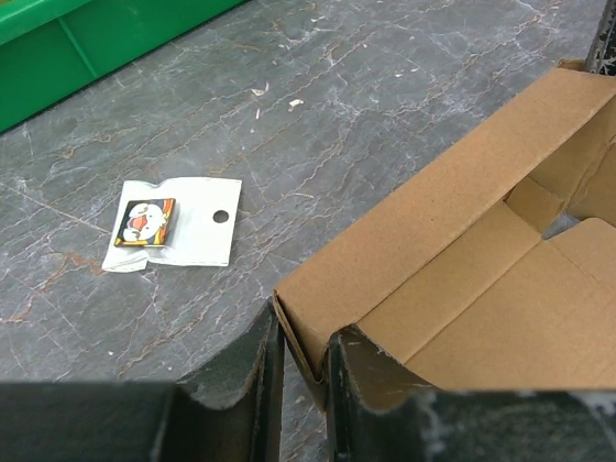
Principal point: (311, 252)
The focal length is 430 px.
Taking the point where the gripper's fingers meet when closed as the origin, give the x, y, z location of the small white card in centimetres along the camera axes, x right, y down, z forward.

(-5.3, -3.1, 6.1)

